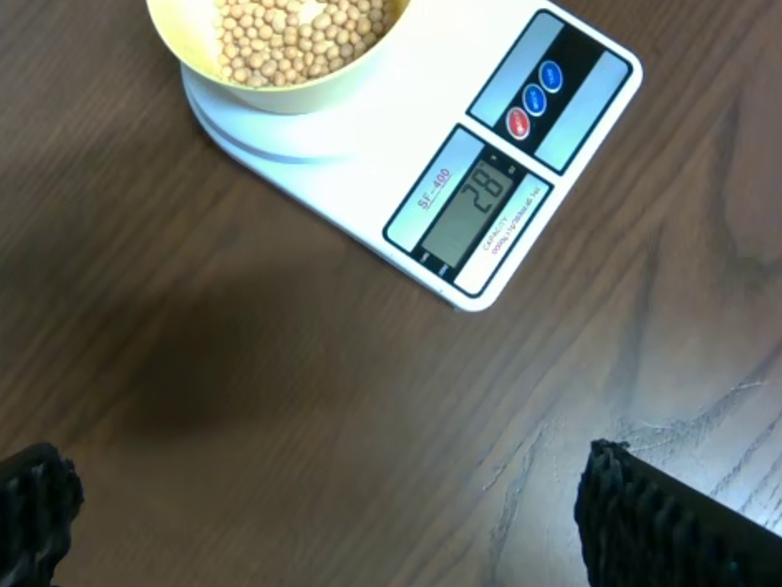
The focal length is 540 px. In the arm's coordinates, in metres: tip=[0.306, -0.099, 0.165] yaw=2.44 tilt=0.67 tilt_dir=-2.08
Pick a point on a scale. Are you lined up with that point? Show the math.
Scale: at (436, 164)
Spot straight below the gripper: (383, 430)
Gap right in the image ≈ 0.029 m
Gap up in the image ≈ 0.125 m
Image right, in the arm's axes = (cos(yaw), sin(yaw)) = (cos(2.44), sin(2.44)) = (-0.764, 0.645)
Image up, in the arm's axes = (-sin(yaw), cos(yaw)) = (-0.645, -0.764)
Move = gap right · image right + gap up · image up = 0.029 · (-0.764, 0.645) + 0.125 · (-0.645, -0.764) = (-0.103, -0.077) m
Target = tip + move = (0.306, -0.099) + (-0.103, -0.077) = (0.203, -0.176) m
Distance to move = √((-0.103)² + (-0.077)²) = 0.129 m
Lined up (within 0.02 m)? 0.129 ≥ 0.02, so no
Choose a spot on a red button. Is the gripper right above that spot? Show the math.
Red button: at (517, 116)
Spot straight below the gripper: (383, 430)
Gap right in the image ≈ 0.069 m
Gap up in the image ≈ 0.150 m
Image right, in the arm's axes = (cos(yaw), sin(yaw)) = (cos(2.44), sin(2.44)) = (-0.764, 0.645)
Image up, in the arm's axes = (-sin(yaw), cos(yaw)) = (-0.645, -0.764)
Move = gap right · image right + gap up · image up = 0.069 · (-0.764, 0.645) + 0.150 · (-0.645, -0.764) = (-0.149, -0.070) m
Target = tip + move = (0.306, -0.099) + (-0.149, -0.070) = (0.157, -0.169) m
Distance to move = √((-0.149)² + (-0.070)²) = 0.165 m
Lined up (within 0.02 m)? 0.165 ≥ 0.02, so no
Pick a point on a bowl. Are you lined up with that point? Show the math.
Bowl: at (325, 88)
Spot straight below the gripper: (383, 430)
Gap right in the image ≈ -0.016 m
Gap up in the image ≈ 0.137 m
Image right, in the arm's axes = (cos(yaw), sin(yaw)) = (cos(2.44), sin(2.44)) = (-0.764, 0.645)
Image up, in the arm's axes = (-sin(yaw), cos(yaw)) = (-0.645, -0.764)
Move = gap right · image right + gap up · image up = -0.016 · (-0.764, 0.645) + 0.137 · (-0.645, -0.764) = (-0.076, -0.115) m
Target = tip + move = (0.306, -0.099) + (-0.076, -0.115) = (0.230, -0.214) m
Distance to move = √((-0.076)² + (-0.115)²) = 0.138 m
Lined up (within 0.02 m)? 0.138 ≥ 0.02, so no
